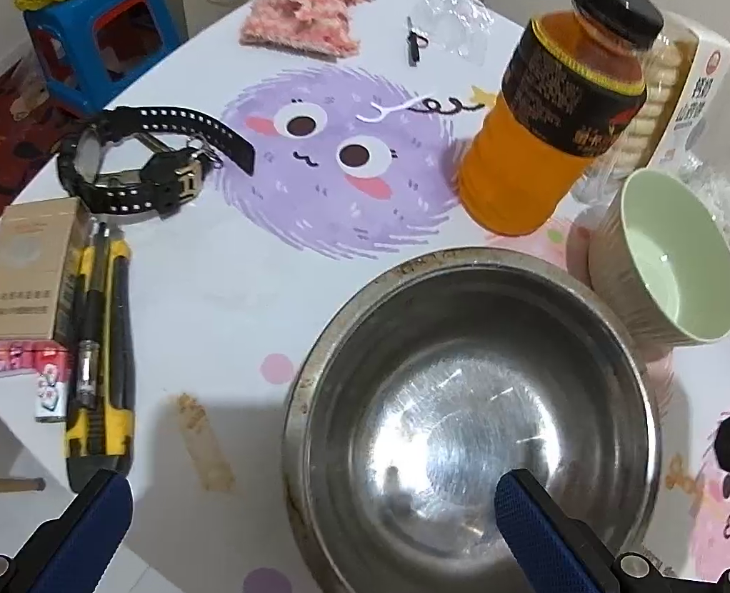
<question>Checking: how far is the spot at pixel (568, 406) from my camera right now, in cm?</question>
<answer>21.9 cm</answer>
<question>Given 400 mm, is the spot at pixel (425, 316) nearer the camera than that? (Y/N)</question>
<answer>Y</answer>
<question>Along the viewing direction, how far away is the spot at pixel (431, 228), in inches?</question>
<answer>10.2 in</answer>
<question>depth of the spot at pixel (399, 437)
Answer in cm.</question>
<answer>21.3 cm</answer>
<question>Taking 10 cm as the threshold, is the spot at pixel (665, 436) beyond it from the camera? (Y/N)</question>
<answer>Y</answer>
